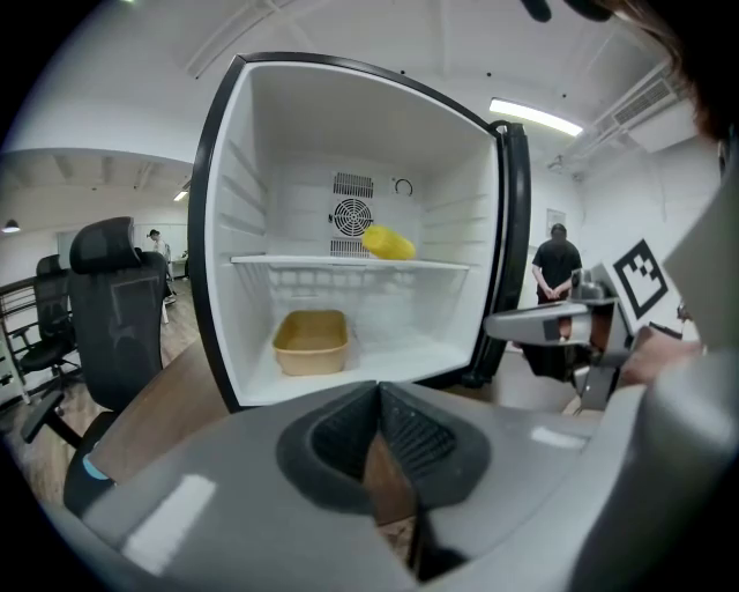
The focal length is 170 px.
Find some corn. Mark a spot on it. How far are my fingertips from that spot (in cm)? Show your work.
Where the fingertips would meet: at (383, 374), depth ≈ 11.0 cm
Corn: at (388, 242), depth ≈ 25.1 cm
Ahead = object depth − fingertip depth = 25.1 − 11.0 = 14.1 cm
Right of the fingertips ≈ 1.6 cm
Down from the fingertips ≈ -13.0 cm
Distance = √(ahead² + right² + down²) = √(14.1² + 1.6² + (-13.0)²) = 19.2 cm
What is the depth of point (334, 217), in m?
0.36
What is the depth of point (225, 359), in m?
0.16
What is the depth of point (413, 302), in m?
0.46
